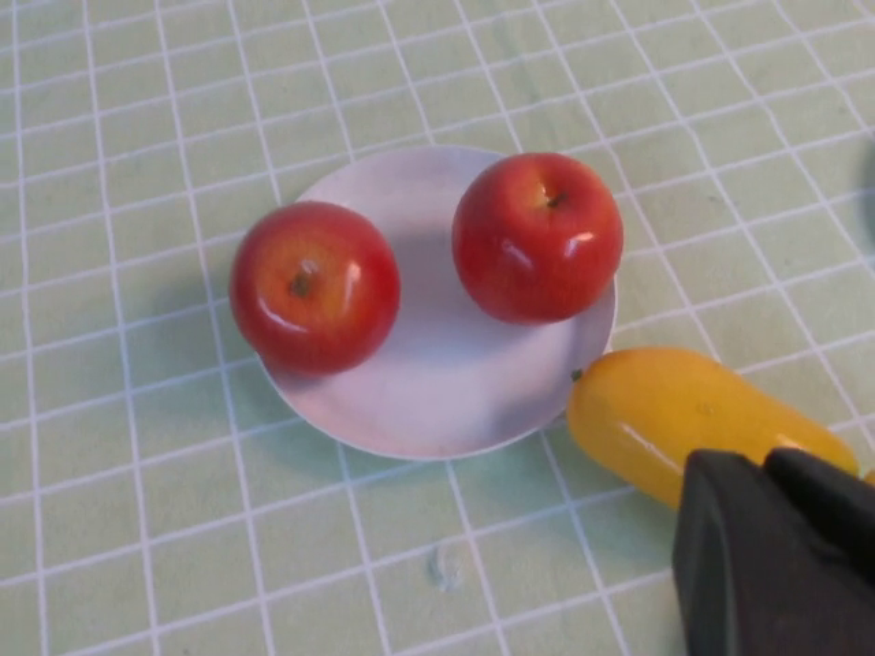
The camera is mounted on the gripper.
Query: Measure the width of the apple at pixel (315, 287) from the image. [cm]
Result: Approximately 7.6cm.
Query: When you look at this picture and think about how far things are from the camera, which would you say is nearer, the mango at pixel (648, 403) or the white plate at pixel (460, 383)?
Result: The mango is nearer.
Query: How far is the apple at pixel (315, 287) from where the picture was taken, in cm?
Result: It's 35.5cm away.
